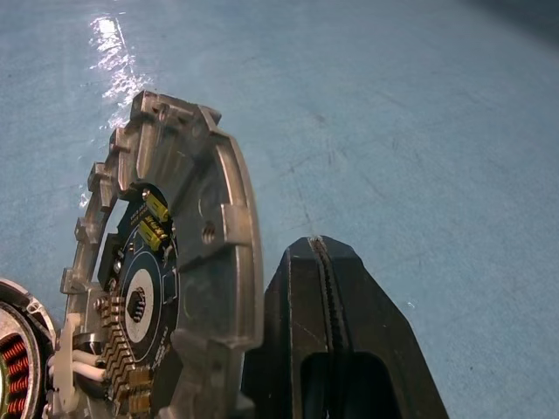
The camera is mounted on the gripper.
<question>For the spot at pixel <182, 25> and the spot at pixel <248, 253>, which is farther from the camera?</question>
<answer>The spot at pixel <182, 25>.</answer>
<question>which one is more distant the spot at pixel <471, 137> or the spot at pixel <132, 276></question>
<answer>The spot at pixel <471, 137>.</answer>
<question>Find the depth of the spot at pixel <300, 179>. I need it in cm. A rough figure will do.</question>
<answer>Approximately 21 centimetres.</answer>
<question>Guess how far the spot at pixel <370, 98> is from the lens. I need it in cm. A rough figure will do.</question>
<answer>Approximately 27 centimetres.</answer>
